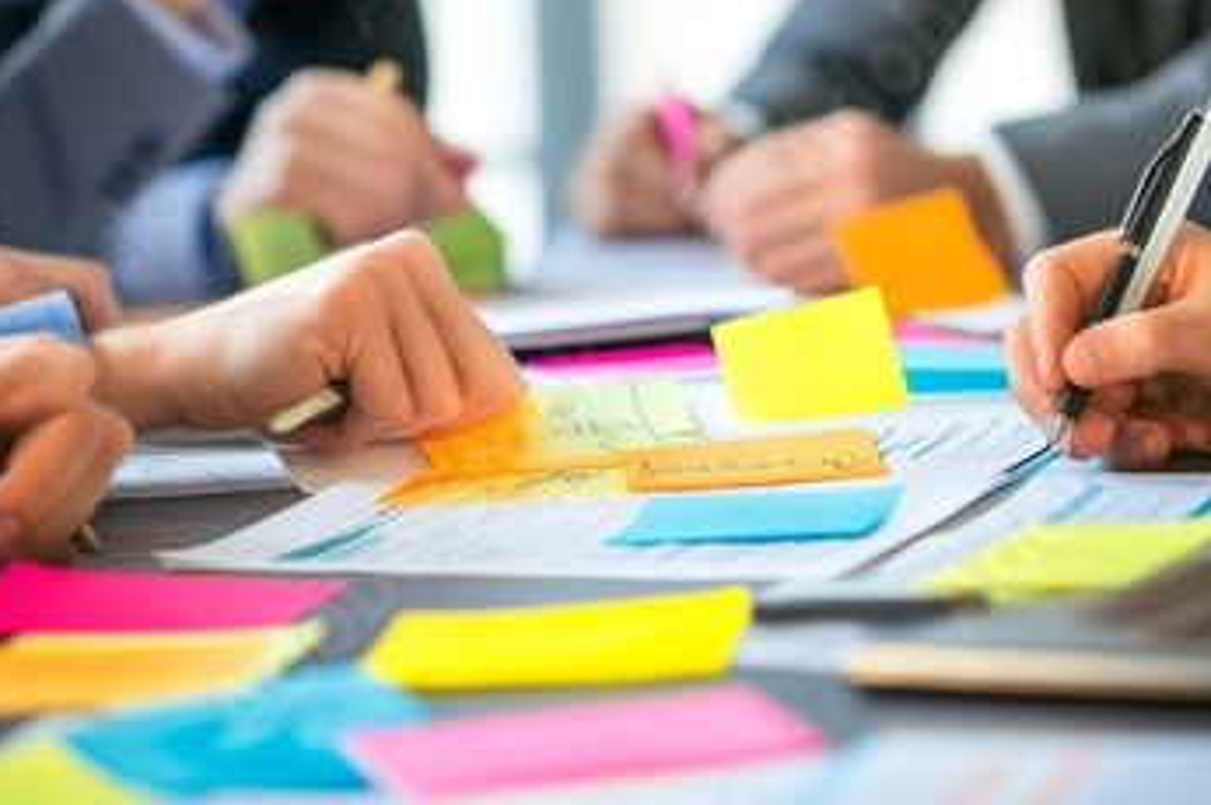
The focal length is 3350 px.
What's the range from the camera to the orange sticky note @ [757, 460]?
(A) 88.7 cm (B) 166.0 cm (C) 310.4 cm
(A)
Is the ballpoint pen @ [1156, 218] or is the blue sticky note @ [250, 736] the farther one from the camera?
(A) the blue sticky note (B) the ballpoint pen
(B)
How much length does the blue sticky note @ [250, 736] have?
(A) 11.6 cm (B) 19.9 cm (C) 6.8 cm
(C)
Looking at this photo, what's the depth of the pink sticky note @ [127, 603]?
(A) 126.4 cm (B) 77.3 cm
(B)
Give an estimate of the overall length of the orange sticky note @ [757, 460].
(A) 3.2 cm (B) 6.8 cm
(B)
